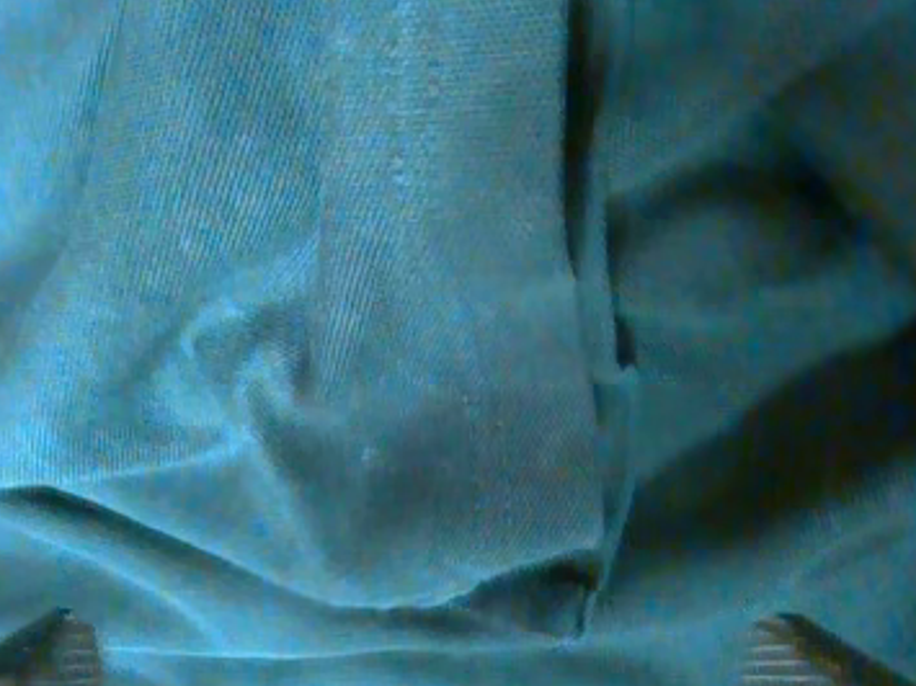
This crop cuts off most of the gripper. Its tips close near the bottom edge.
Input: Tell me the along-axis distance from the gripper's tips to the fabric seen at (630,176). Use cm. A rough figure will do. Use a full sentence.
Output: For the fingertips to be even with the fabric, the arm must advance 5 centimeters.
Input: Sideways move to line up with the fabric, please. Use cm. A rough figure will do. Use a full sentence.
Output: Relative to the jaws, the side-to-side position of the fabric is 3 centimeters right.
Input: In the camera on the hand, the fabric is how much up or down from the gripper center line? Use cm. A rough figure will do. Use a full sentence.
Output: From the hand camera's perspective, the fabric is offset from the gripper centerline by 4 centimeters up.
